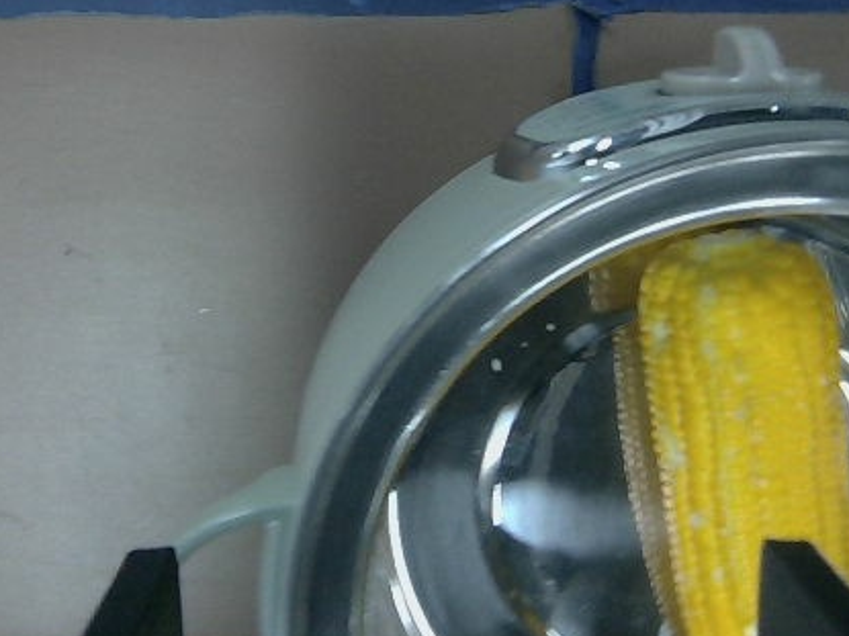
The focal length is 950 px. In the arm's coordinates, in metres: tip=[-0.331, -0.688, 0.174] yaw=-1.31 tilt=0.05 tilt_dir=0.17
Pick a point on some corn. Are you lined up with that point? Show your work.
Corn: at (735, 432)
Where the gripper would land: (425, 354)
Offset right in the image: about 0.076 m
Offset up in the image: about -0.002 m
Image right, in the arm's axes = (cos(yaw), sin(yaw)) = (cos(-1.31), sin(-1.31)) = (0.258, -0.966)
Image up, in the arm's axes = (-sin(yaw), cos(yaw)) = (0.966, 0.258)
Move = offset right * image right + offset up * image up = 0.076 * (0.258, -0.966) + (-0.002) * (0.966, 0.258) = (0.018, -0.074) m
Target = tip + move = (-0.331, -0.688) + (0.018, -0.074) = (-0.313, -0.762) m
Distance to move = sqrt(0.018^2 + (-0.074)^2) = 0.076 m
Lined up (within 0.02 m)? 0.076 >= 0.02, so no
